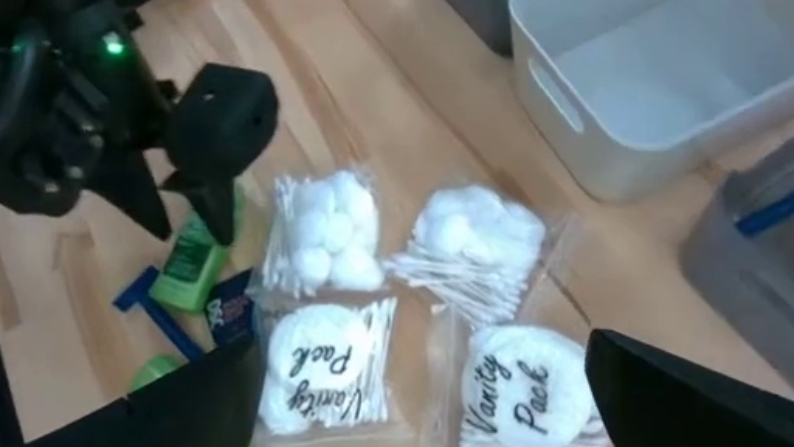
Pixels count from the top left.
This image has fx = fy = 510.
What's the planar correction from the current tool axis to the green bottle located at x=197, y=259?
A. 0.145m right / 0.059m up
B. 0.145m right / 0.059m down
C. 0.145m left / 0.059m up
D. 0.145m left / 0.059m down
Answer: D.
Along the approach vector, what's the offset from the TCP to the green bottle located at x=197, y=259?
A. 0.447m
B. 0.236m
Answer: B.
